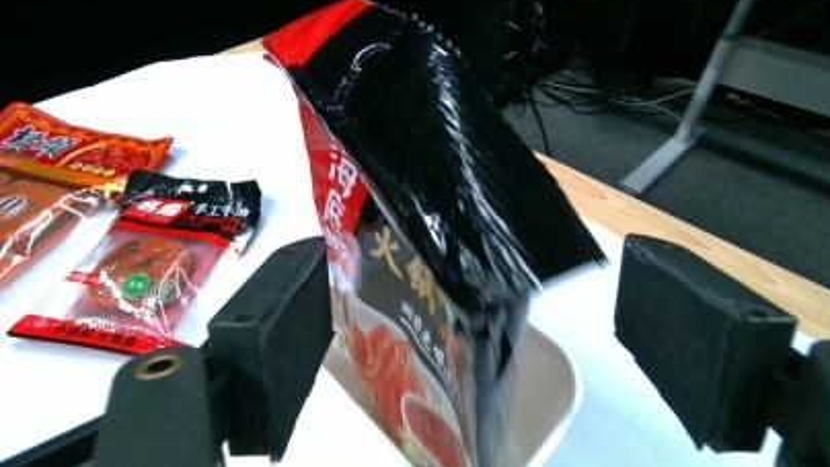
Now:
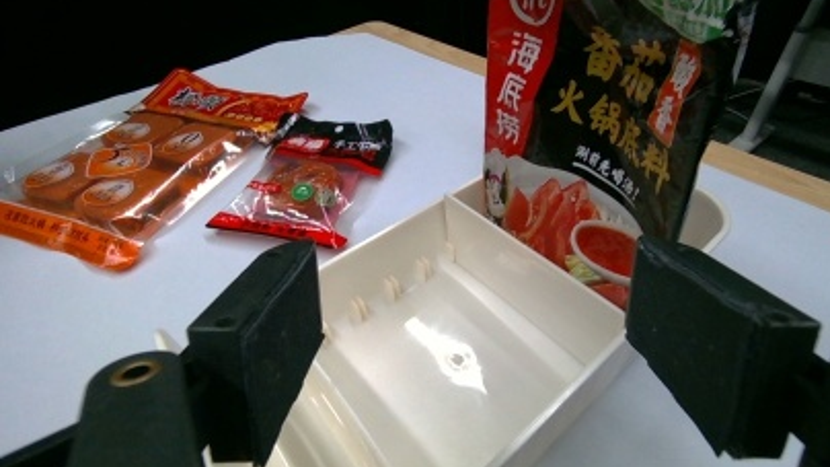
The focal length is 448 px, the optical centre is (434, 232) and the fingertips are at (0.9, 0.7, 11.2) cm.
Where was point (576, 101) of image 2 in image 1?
[392, 252]
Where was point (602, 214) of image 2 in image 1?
[427, 394]
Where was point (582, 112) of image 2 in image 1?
[400, 265]
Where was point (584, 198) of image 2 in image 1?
[410, 366]
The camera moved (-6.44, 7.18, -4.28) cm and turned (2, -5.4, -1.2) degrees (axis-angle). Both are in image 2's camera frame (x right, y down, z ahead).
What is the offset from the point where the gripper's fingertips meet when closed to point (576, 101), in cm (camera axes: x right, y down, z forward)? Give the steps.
Match in image 1: (392, 252)
Lens distortion: small
Corrected for the turn = (392, 252) rotated by (-2, 5.4, 1.2) degrees = (434, 267)
Shift in y = 267 - 101 = 166 px
Pixels from centre = 267 - 232 = 35 px
Depth = (focal length * move down - pixels from centre * move ahead) / shift = (448 * 7.18 - 35 * (-4.28)) / 166 = (3216.64 - (-149.8)) / 166 = 3366.44 / 166 = 20.3 cm
Right of the camera = (x - centre x) * depth / focal length = (576 - 434) * 20.3 / 448 = 6.4 cm
Down from the camera = (y - centre y) * depth / focal length = (101 - 232) * 20.3 / 448 = -5.9 cm
From the fingertips = (right, down, depth) - fingertips = (6.4, -5.9, 20.3) - (0.9, 0.7, 11.2) = (5.5, -6.6, 9.1) cm
Is that point where the fingertips would close? no
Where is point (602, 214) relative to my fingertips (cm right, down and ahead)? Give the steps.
Match in image 1: (427, 394)
Lens distortion: small
Corrected for the turn = (427, 394) rotated by (-2, 5.4, 1.2) degrees = (466, 413)
Shift in y = 413 - 214 = 199 px
Pixels from centre = 413 - 232 = 181 px
Depth = (focal length * move down - pixels from centre * move ahead) / shift = (448 * 7.18 - 181 * (-4.28)) / 199 = (3216.64 - (-774.68)) / 199 = 3991.32 / 199 = 20.1 cm
Right of the camera = (x - centre x) * depth / focal length = (602 - 434) * 20.1 / 448 = 7.5 cm
Down from the camera = (y - centre y) * depth / focal length = (214 - 232) * 20.1 / 448 = -0.8 cm
From the fingertips = (right, down, depth) - fingertips = (7.5, -0.8, 20.1) - (0.9, 0.7, 11.2) = (6.6, -1.5, 8.9) cm
Is that point where the fingertips would close? no
